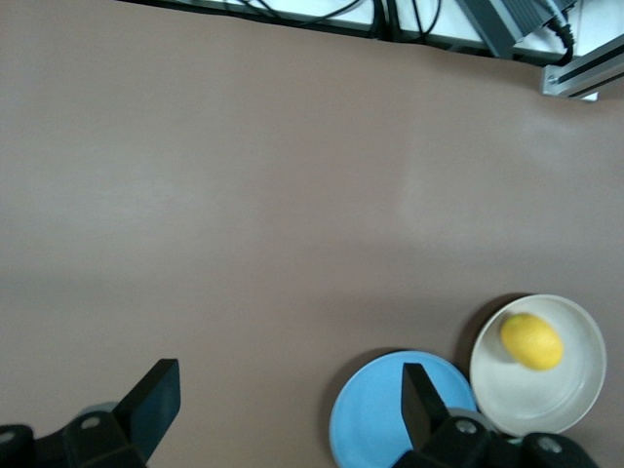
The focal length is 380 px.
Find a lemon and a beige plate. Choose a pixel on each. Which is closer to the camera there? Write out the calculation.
Lemon: pixel (530, 341), depth: about 46.9 cm
Beige plate: pixel (574, 391), depth: about 53.4 cm
Comparison: 46.9 < 53.4
Closer: lemon
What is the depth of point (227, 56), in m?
0.480
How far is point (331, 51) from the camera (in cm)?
49.5
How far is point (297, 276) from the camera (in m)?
0.500
